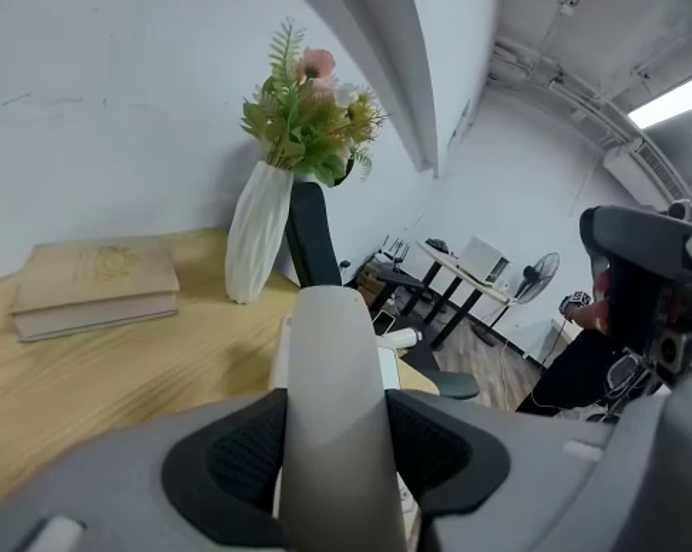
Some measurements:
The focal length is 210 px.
Locate the pale grey plastic handset and estimate the distance from the camera (feet).
(333, 354), 0.3 feet
Determine whether the surface at (275, 171) or the surface at (388, 238) is closer to the camera. Tell me briefly.
The surface at (275, 171).
